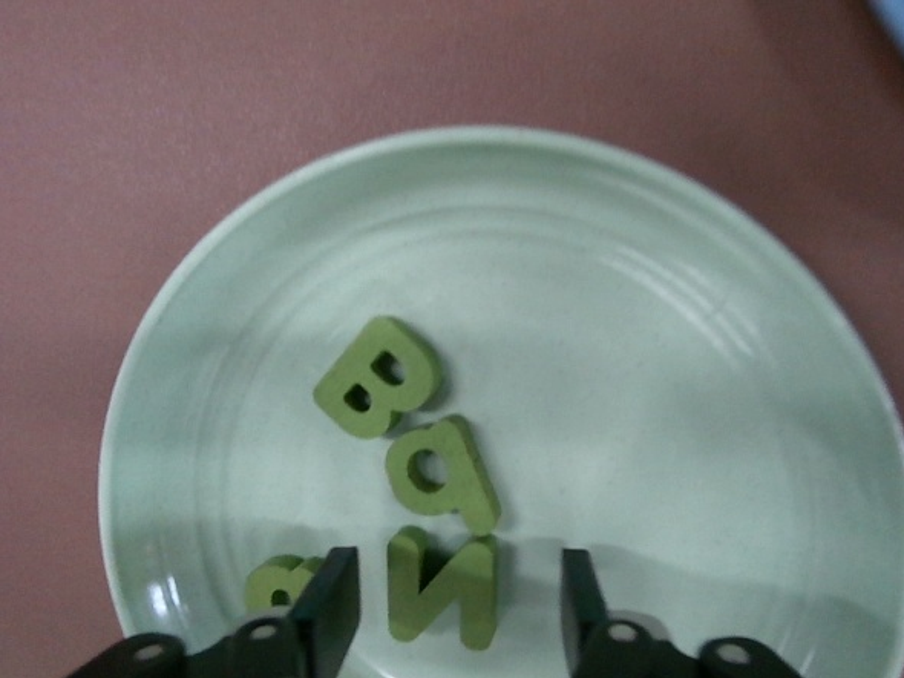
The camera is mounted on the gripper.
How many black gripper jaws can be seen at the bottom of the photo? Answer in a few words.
Two jaws
distance from fingertips to the plate at (690, 430)? Tell me briefly.
Distance from the fingertips to the plate at (690, 430): 78 mm.
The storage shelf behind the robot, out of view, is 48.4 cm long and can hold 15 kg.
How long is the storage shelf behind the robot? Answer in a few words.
48.4 cm
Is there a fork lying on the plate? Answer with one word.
No
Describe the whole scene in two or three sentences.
A round, pale green plate sits on a reddish-brown surface, with some green letter-shaped pieces lying on it. Black gripper jaws reach in from the bottom edge of the photo, and one of them partly hides a green piece. A bit of something blue shows in the top right corner.
